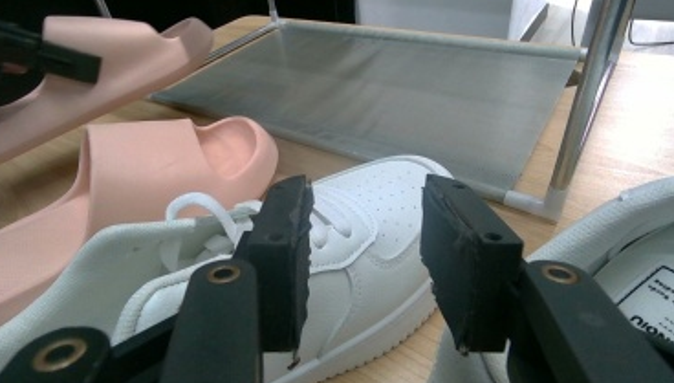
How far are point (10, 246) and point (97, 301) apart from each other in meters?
0.16

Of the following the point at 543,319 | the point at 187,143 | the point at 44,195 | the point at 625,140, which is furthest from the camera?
the point at 44,195

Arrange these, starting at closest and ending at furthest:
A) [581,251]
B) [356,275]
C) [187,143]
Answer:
[581,251], [356,275], [187,143]

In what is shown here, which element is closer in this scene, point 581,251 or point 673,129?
point 581,251

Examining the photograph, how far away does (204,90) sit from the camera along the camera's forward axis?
0.48m

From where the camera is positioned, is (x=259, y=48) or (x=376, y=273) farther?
(x=259, y=48)

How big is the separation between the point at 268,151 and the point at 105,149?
11.1 cm

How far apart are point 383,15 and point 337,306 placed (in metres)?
1.93

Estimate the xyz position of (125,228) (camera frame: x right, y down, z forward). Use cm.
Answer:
(-8.1, 1.4, 15.2)

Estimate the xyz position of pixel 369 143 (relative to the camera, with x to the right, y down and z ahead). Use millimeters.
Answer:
(28, -42, 352)

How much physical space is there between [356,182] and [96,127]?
0.18 meters

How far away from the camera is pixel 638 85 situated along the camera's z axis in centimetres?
37.4

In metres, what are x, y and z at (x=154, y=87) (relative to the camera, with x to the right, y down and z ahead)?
(-0.166, -0.095, 0.356)

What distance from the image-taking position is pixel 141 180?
0.25 meters

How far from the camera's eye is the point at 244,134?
0.33 metres

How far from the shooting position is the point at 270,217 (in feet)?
0.28

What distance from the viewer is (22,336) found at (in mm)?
156

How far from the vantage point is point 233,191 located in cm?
28.5

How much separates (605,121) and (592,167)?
0.225 feet

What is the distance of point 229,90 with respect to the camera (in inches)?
18.60

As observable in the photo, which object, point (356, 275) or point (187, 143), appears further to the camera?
point (187, 143)

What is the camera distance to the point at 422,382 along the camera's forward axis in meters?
0.20

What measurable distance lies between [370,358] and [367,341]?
0.057 feet
